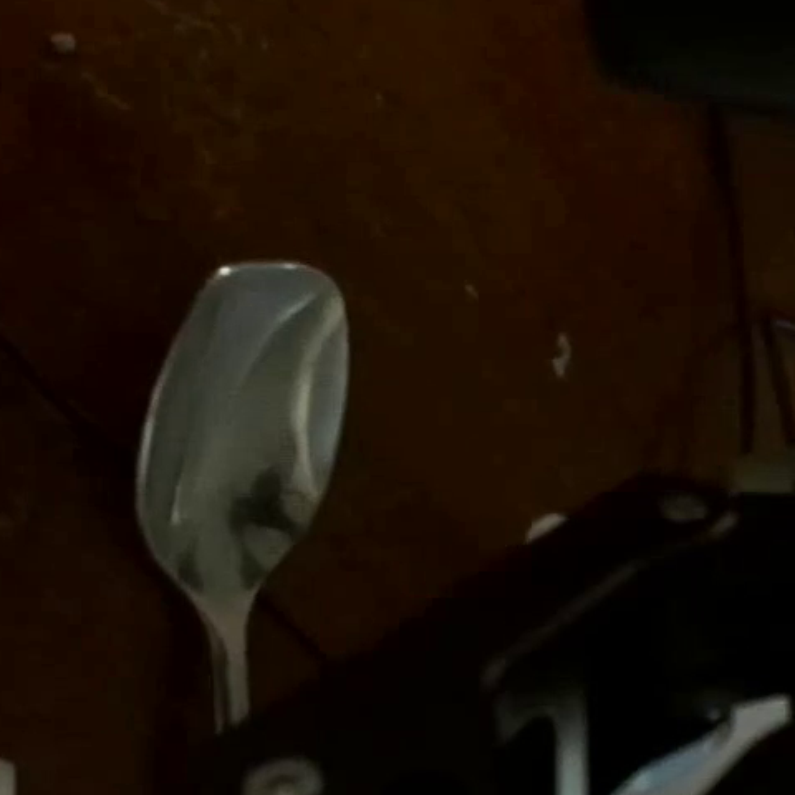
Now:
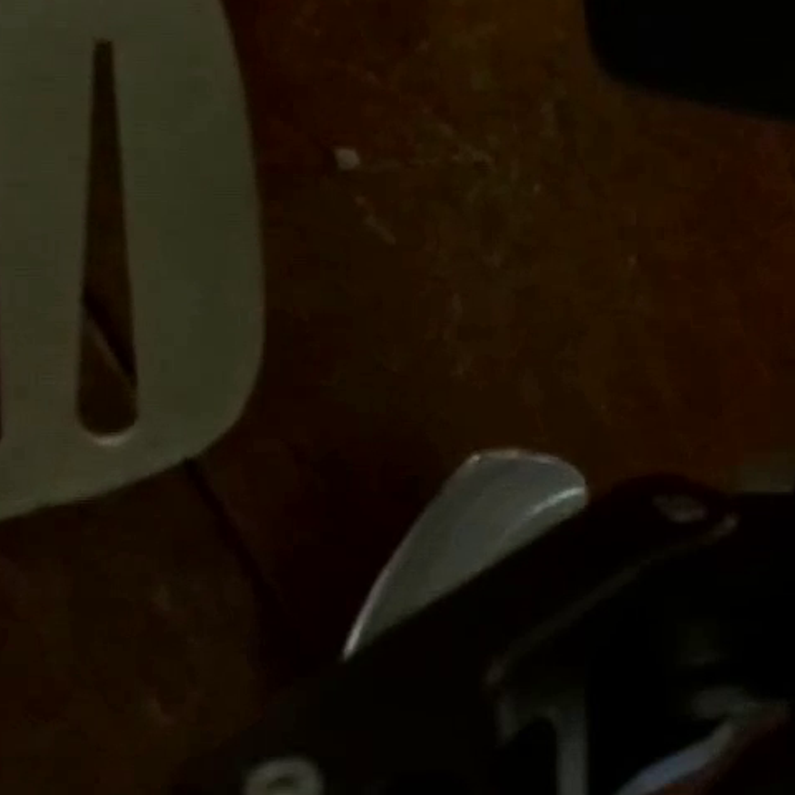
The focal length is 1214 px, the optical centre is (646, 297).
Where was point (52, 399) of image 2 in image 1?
out of view
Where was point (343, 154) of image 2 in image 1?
[59, 39]
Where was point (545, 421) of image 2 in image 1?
[317, 246]
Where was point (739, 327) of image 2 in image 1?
[506, 144]
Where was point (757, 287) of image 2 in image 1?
[519, 107]
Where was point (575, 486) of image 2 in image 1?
[324, 292]
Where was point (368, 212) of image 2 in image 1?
[95, 85]
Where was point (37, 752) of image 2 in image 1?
out of view
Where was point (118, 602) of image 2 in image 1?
out of view
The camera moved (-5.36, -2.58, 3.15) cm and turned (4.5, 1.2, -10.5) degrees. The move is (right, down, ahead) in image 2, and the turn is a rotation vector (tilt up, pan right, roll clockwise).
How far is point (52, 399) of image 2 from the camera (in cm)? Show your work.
Match in image 1: out of view, so can't triangulate
Depth: about 12.8 cm
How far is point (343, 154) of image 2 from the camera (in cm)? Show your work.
Match in image 1: (59, 39)
Lens distortion: small
Corrected for the turn = (59, 39) rotated by (-4.5, -1.2, 10.5) degrees = (86, 31)
Disparity in x = 86 - 343 = -257 px
Pixels from centre = 86 - 646 = -560 px
Depth = (focal length * move right - pixels from centre * move ahead) / disparity = (1214 * (-5.36) - (-560) * 3.15) / (-257) = (-6507.04 - (-1764)) / (-257) = -4743.04 / (-257) = 18.5 cm
